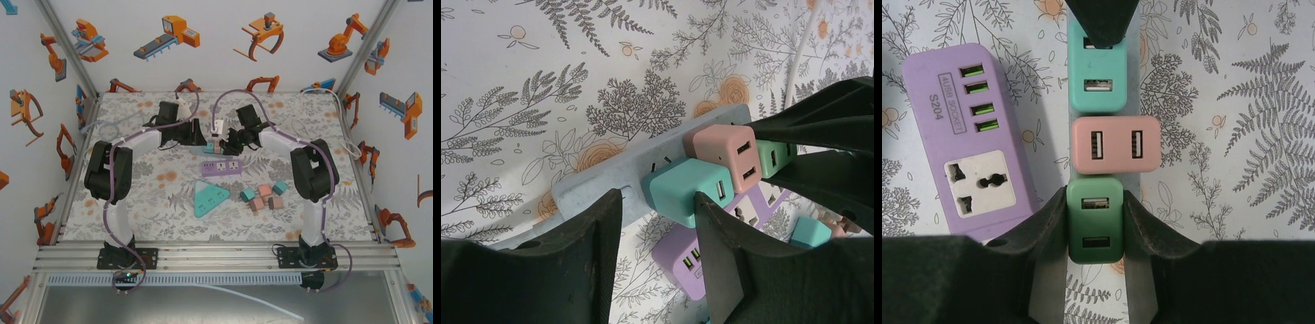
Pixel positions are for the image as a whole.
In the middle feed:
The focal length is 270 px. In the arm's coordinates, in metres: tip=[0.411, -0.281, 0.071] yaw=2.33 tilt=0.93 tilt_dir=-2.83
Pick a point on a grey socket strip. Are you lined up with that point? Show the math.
Grey socket strip: pixel (603, 182)
Where the gripper would land if lowered straight down: (632, 187)
Offset right in the image ~ -0.020 m
Offset up in the image ~ 0.005 m
Image right, in the arm's axes = (cos(yaw), sin(yaw)) = (cos(2.33), sin(2.33)) = (-0.688, 0.725)
Image up, in the arm's axes = (-sin(yaw), cos(yaw)) = (-0.725, -0.688)
Move = offset right * image right + offset up * image up = -0.020 * (-0.688, 0.725) + 0.005 * (-0.725, -0.688) = (0.010, -0.018) m
New position = tip + move = (0.411, -0.281) + (0.010, -0.018) = (0.421, -0.299) m
Distance to move = sqrt(0.010**2 + (-0.018)**2) = 0.021 m
Lined up (within 0.02 m)? 0.021 >= 0.02, so no
